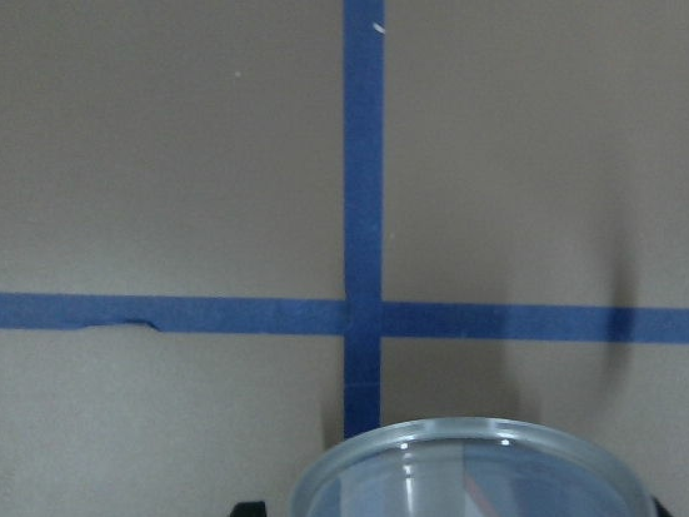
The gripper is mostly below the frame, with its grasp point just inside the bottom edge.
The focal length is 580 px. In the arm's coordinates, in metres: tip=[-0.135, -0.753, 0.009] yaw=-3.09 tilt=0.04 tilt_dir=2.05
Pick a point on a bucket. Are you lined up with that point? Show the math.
Bucket: at (449, 507)
Spot straight below the gripper: (440, 508)
Error right in the image ≈ 0.003 m
Error up in the image ≈ 0.001 m
Image right, in the arm's axes = (cos(yaw), sin(yaw)) = (cos(-3.09), sin(-3.09)) = (-0.999, -0.052)
Image up, in the arm's axes = (-sin(yaw), cos(yaw)) = (0.052, -0.999)
Move = error right × image right + error up × image up = 0.003 × (-0.999, -0.052) + 0.001 × (0.052, -0.999) = (-0.003, -0.001) m
Goal = tip + move = (-0.135, -0.753) + (-0.003, -0.001) = (-0.138, -0.754) m
Distance to move = √((-0.003)² + (-0.001)²) = 0.003 m
Lined up (within 0.02 m)? 0.003 < 0.02, so yes
